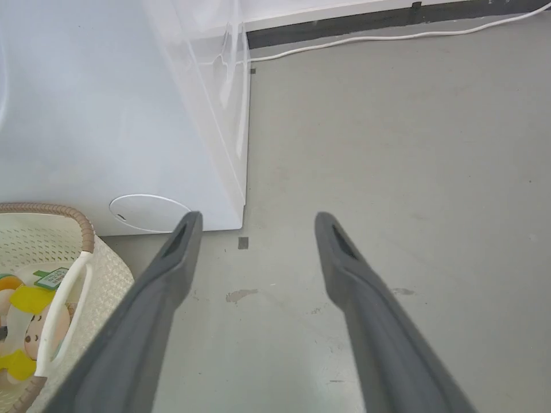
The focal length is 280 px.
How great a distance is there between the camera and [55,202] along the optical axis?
0.34m

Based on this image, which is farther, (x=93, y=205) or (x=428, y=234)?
(x=428, y=234)

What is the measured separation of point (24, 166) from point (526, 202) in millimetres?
664

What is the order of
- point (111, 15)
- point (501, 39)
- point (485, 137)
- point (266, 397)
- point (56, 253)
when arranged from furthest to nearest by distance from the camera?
point (501, 39), point (485, 137), point (56, 253), point (266, 397), point (111, 15)

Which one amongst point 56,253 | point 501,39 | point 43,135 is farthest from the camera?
point 501,39

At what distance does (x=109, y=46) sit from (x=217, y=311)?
1.121 ft

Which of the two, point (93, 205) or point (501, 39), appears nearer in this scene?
point (93, 205)

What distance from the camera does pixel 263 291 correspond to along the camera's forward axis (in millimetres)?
406

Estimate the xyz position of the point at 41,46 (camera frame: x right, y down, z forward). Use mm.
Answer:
(-157, -108, 168)

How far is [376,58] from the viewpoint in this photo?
0.63m

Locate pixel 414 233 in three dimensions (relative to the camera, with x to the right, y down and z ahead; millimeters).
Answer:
(203, 39, 433)

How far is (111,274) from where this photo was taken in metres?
0.33

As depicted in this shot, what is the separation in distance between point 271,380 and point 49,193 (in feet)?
1.18

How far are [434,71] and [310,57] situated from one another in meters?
0.26

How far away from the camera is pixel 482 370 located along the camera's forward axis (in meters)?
0.34

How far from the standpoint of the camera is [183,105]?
21.8 cm

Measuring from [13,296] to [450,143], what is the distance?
71.4 centimetres

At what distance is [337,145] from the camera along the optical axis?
0.53 meters

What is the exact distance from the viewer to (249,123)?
58.0cm

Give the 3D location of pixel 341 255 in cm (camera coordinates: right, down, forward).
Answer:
(2.0, 1.6, 9.1)

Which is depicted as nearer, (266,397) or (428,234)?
(266,397)

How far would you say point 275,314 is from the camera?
0.39 metres

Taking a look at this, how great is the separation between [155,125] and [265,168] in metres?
0.29
